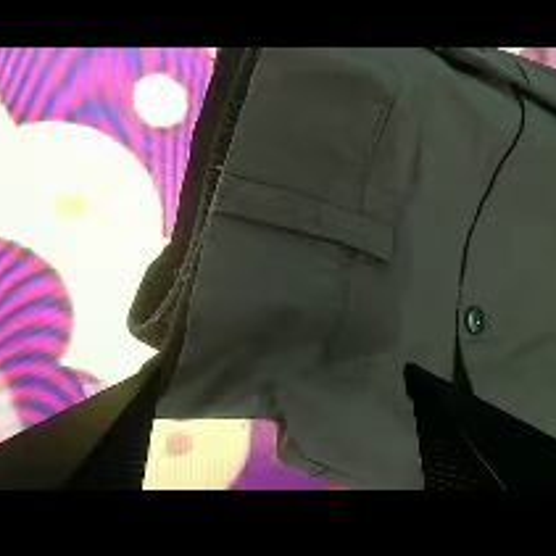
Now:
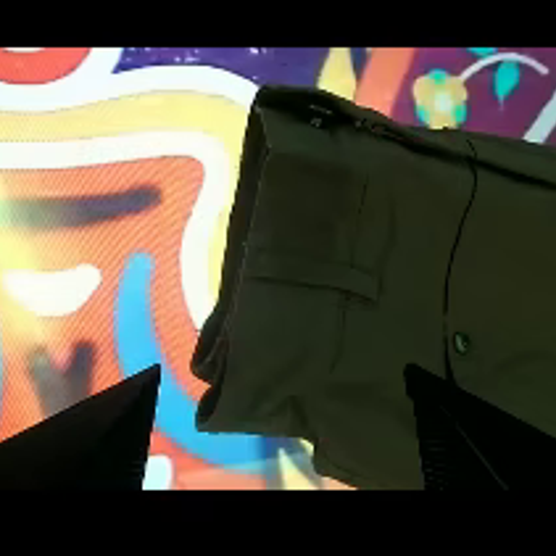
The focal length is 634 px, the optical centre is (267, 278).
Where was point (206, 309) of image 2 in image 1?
[154, 247]
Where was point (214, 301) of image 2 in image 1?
[165, 238]
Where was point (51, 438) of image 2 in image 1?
on the gripper
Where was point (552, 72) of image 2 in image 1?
out of view
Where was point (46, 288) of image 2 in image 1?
out of view
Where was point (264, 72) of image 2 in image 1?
out of view
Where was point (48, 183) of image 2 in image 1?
out of view
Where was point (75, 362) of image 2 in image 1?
out of view
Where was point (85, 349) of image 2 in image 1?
out of view
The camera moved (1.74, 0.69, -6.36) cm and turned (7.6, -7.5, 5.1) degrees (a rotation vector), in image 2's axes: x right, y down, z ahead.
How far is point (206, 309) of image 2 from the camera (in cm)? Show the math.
Same point in image 1: (154, 247)
Lens distortion: small
Without the rotation = (154, 247) rotated by (-7.6, 7.5, -5.1) degrees = (239, 337)
Disparity in x = 239 - 206 = 33 px
Pixels from centre = 239 - 267 = -28 px
Depth = (focal length × move right - pixels from centre × move ahead) / disparity = (634 × 1.74 - (-28) × (-6.36)) / 33 = (1103.16 - 178.08) / 33 = 925.08 / 33 = 28.0 cm
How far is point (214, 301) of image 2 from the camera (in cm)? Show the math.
Same point in image 1: (165, 238)
Lens distortion: small
Without the rotation = (165, 238) rotated by (-7.6, 7.5, -5.1) degrees = (249, 328)
Disparity in x = 249 - 214 = 35 px
Pixels from centre = 249 - 267 = -18 px
Depth = (focal length × move right - pixels from centre × move ahead) / disparity = (634 × 1.74 - (-18) × (-6.36)) / 35 = (1103.16 - 114.48) / 35 = 988.68 / 35 = 28.2 cm
